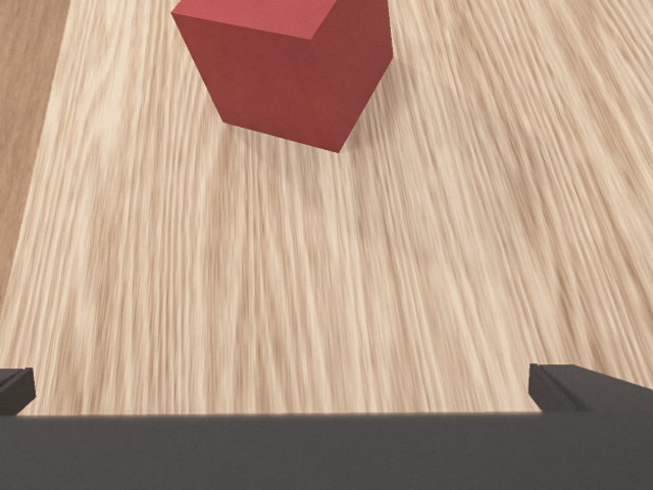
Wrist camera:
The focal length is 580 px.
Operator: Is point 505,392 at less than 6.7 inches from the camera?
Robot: Yes.
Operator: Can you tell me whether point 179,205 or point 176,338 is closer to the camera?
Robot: Point 176,338.
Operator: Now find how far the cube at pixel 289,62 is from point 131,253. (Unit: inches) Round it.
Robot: Around 3 inches.
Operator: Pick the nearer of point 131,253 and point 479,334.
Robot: Point 479,334.
